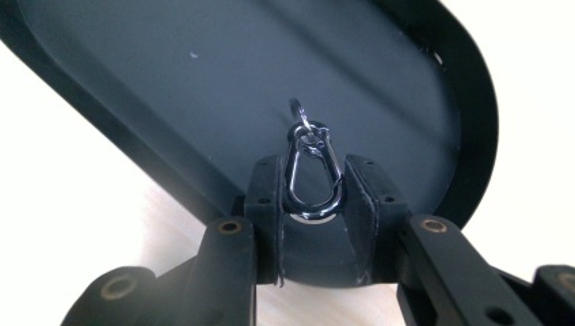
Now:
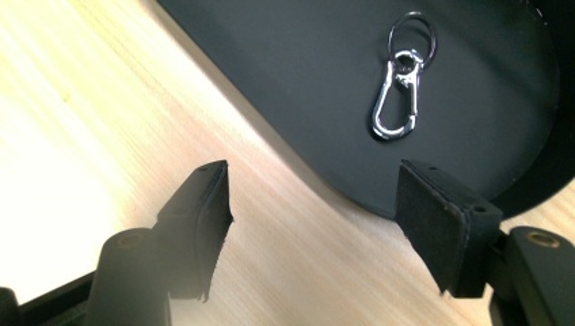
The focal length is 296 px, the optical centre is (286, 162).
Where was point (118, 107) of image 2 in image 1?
[42, 188]
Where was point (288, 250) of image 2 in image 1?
hidden
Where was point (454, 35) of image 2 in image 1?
[362, 87]
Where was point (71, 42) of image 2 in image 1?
out of view
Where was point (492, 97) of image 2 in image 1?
[401, 144]
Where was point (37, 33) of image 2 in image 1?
out of view
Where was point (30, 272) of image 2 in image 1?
out of view
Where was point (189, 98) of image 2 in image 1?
[112, 173]
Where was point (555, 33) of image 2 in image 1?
[452, 80]
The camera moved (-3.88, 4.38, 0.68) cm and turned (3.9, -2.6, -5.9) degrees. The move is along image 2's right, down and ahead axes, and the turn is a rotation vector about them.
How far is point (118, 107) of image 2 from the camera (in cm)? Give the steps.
In image 1: (42, 188)
Lens distortion: small
With the camera's turn undone = (42, 188) rotated by (-3.9, 2.6, 5.9) degrees = (60, 183)
Disparity in y = 183 - 107 = 76 px
Pixels from centre = 183 - 162 = 21 px
Depth = (focal length * move down - pixels from centre * move ahead) / disparity = (296 * 4.38 - 21 * 0.68) / 76 = (1296.48 - 14.28) / 76 = 1282.2 / 76 = 16.9 cm
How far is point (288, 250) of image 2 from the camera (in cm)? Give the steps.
In image 1: hidden, so can't triangulate
Depth by eye ≈ 15.9 cm
